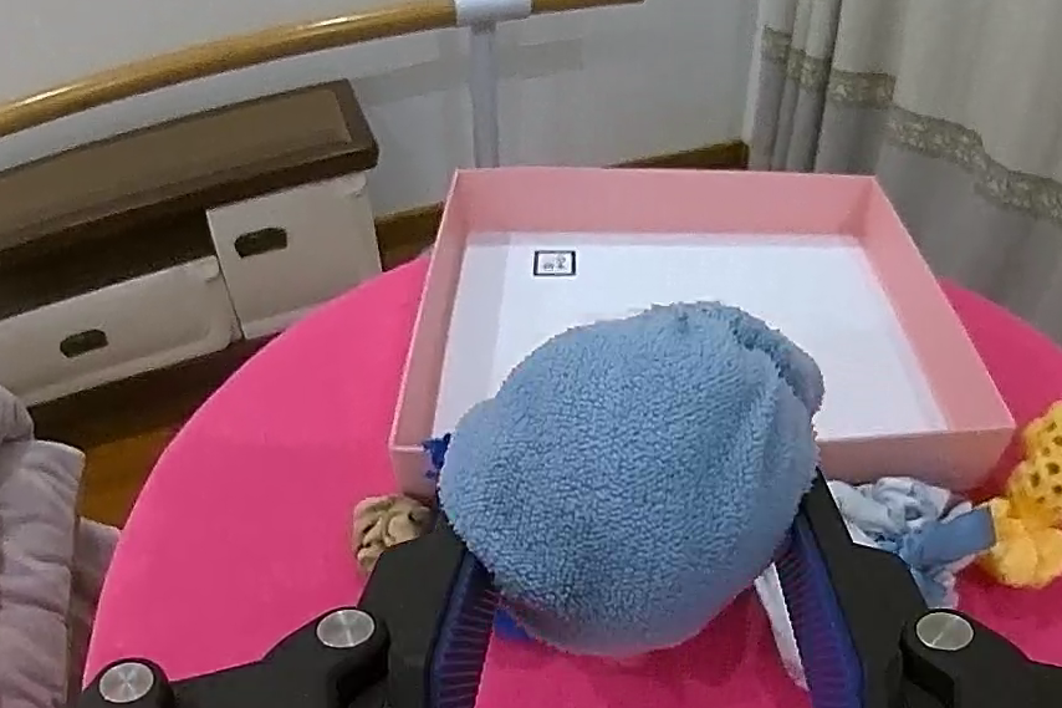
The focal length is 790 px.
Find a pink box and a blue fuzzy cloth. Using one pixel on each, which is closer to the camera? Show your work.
Pink box: pixel (541, 254), depth ≈ 53.5 cm
Blue fuzzy cloth: pixel (637, 468), depth ≈ 9.0 cm
Comparison: 9.0 < 53.5
Answer: blue fuzzy cloth
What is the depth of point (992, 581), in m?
0.295
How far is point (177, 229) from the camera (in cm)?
124.2
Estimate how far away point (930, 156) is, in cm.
136.0
